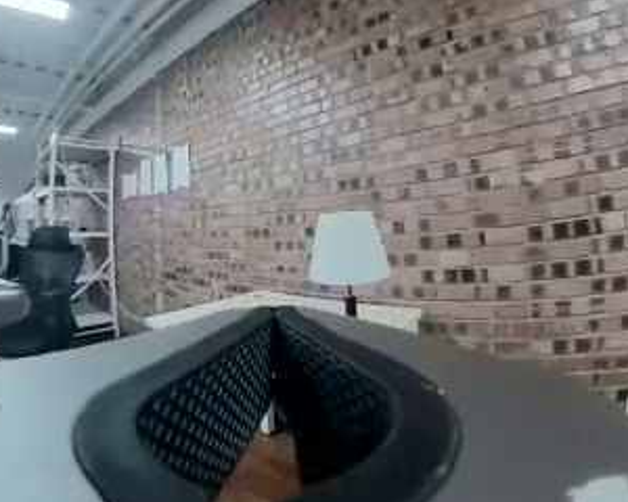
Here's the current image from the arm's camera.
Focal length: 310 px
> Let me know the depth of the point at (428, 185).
109.1 cm.
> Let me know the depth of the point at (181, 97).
190.9 cm.
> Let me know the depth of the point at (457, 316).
110.3 cm.
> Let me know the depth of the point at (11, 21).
156.5 cm.
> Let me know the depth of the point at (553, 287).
91.4 cm.
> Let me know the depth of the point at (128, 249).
254.0 cm.
